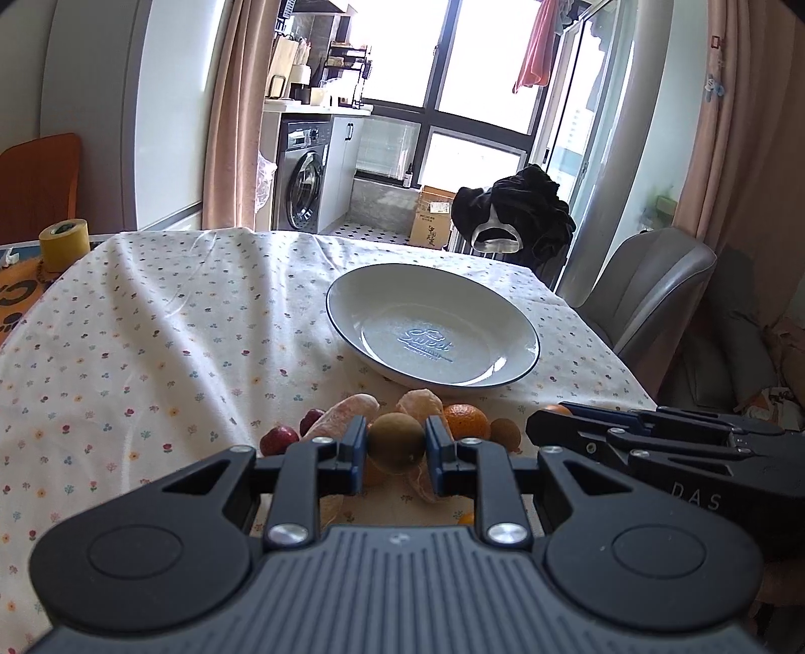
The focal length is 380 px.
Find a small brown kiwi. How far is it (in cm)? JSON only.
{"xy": [395, 439], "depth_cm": 13.0}
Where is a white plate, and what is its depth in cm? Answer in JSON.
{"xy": [428, 328], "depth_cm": 38.5}
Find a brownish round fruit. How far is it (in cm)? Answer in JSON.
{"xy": [507, 430], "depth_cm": 26.5}
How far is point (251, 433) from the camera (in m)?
0.24
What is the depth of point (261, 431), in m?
0.24
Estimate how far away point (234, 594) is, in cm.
4.1
